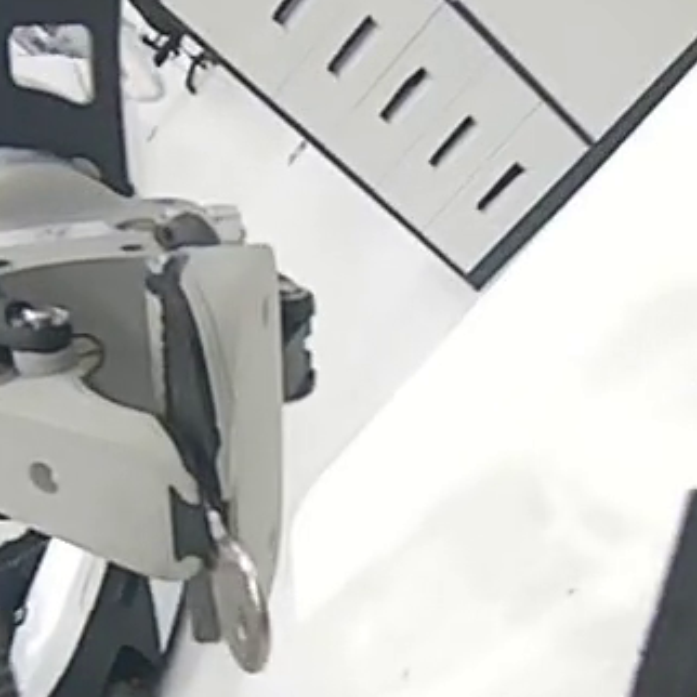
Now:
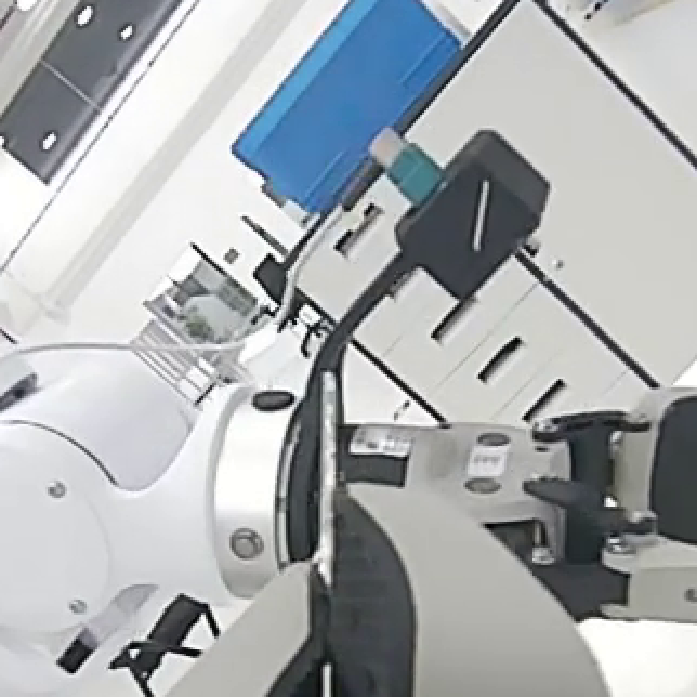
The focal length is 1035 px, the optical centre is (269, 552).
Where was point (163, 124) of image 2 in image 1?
out of view
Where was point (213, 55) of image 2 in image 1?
out of view
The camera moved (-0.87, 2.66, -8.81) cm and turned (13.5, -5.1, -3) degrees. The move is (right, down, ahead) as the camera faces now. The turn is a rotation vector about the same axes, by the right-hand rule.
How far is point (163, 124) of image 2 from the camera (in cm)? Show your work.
Same point in image 1: out of view, so can't triangulate
Depth ≈ 594.5 cm
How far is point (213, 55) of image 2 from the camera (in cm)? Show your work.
Same point in image 1: out of view, so can't triangulate
Depth ≈ 588.0 cm
